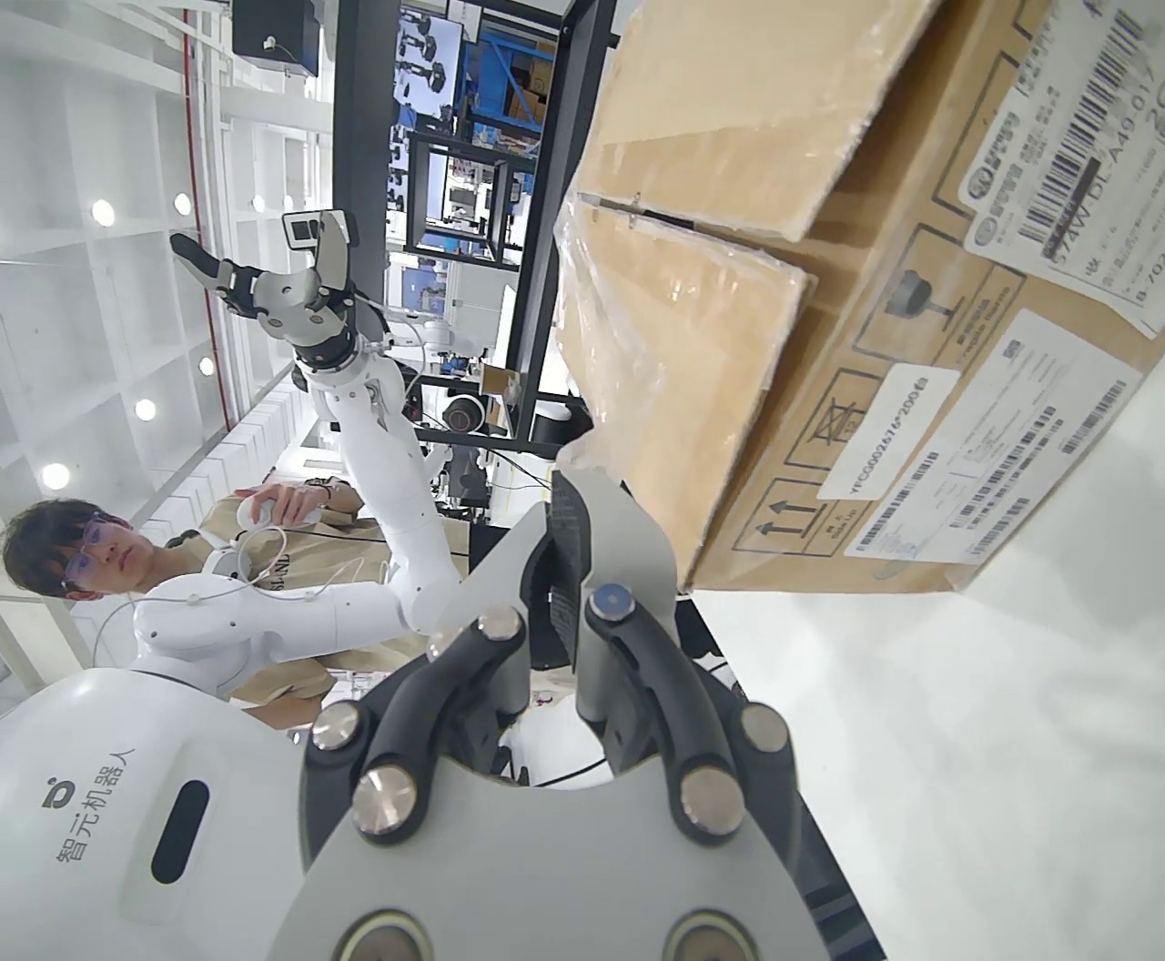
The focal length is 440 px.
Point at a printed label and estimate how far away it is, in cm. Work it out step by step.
Location: (912, 395)
Edge pixels: (846, 499), (929, 367)
Span in pixels = √((929 - 846)² + (499 - 367)²) = 156 px
True span ≈ 5.1 cm
Distance = focal length × true span / span in pixels = 440 × 5.1 / 156 = 14.4 cm
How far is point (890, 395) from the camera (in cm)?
13.1
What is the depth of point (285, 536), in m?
0.854
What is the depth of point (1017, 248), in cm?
10.3
